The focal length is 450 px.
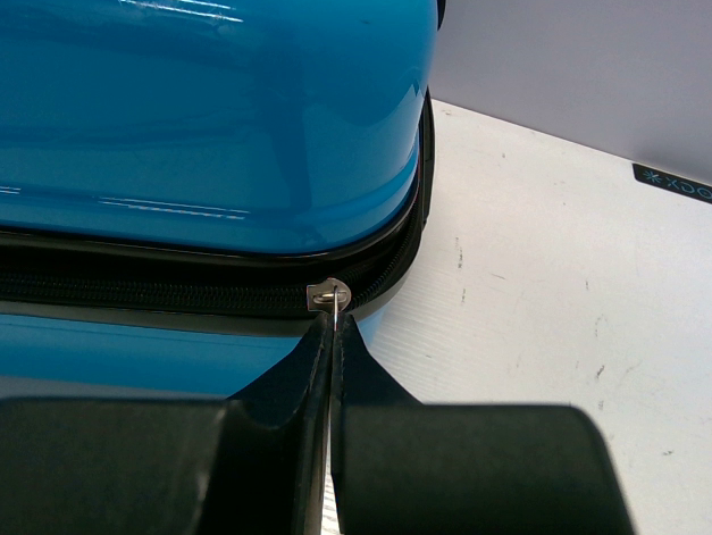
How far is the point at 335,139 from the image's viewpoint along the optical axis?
130mm

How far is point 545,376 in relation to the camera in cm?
29.6

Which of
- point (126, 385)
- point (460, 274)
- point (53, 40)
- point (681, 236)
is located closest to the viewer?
point (53, 40)

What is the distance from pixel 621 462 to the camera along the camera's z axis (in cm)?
26.7

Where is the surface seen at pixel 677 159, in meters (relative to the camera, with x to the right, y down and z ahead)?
(0.339, -0.114, 0.472)

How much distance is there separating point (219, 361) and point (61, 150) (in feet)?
0.343

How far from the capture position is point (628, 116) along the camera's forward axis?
0.457 meters

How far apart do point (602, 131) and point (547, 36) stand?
11.7 centimetres

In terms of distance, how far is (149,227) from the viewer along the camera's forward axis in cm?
14.7

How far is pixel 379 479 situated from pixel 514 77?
50.8cm

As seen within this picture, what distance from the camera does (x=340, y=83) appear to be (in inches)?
4.71

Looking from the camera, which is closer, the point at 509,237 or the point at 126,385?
the point at 126,385

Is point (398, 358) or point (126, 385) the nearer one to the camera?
point (126, 385)

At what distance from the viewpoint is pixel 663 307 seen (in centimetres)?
35.4

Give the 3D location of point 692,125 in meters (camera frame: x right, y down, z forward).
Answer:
(0.335, -0.141, 0.445)

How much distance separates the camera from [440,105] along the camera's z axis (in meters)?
0.494

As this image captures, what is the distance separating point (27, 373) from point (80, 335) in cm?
6.6

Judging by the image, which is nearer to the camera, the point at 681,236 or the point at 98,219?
the point at 98,219

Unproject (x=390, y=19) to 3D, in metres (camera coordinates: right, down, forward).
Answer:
(0.009, -0.065, 0.118)

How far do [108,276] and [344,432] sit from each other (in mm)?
148

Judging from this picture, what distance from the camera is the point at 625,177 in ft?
1.512

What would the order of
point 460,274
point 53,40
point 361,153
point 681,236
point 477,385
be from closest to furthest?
point 53,40 → point 361,153 → point 477,385 → point 460,274 → point 681,236

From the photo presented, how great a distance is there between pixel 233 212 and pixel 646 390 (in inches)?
11.94
